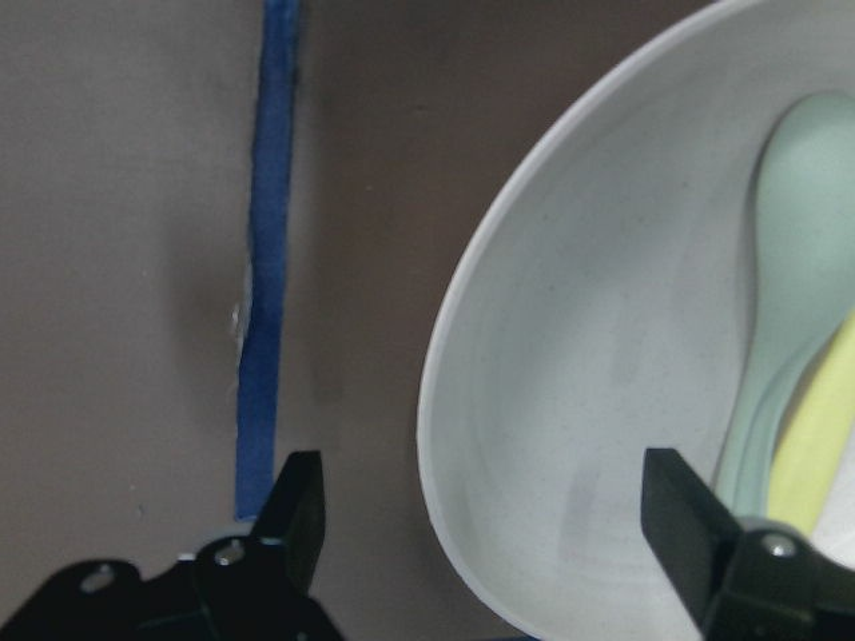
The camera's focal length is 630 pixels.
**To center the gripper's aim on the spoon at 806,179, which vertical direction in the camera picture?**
up

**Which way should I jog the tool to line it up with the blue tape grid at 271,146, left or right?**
left

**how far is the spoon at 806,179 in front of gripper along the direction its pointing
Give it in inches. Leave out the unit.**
0.5

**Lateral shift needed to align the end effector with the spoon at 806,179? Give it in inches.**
right 3.2

